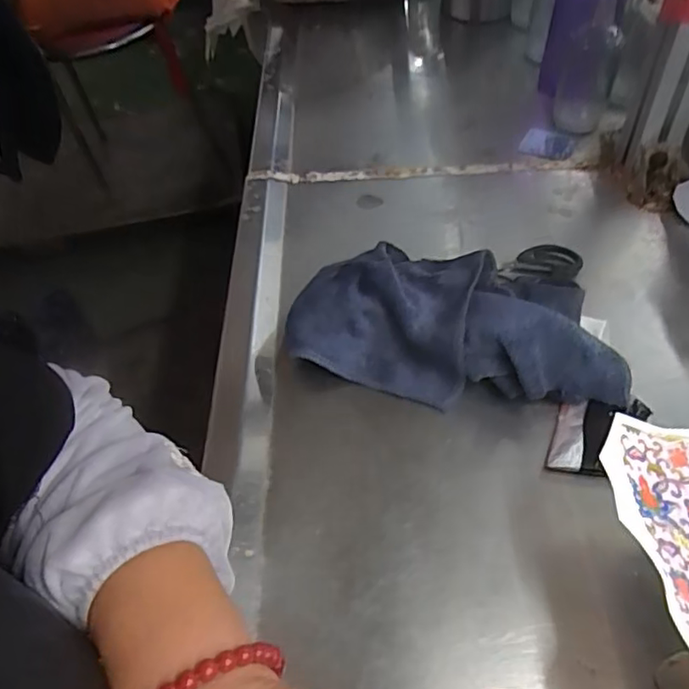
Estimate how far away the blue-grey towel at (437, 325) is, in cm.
43.1
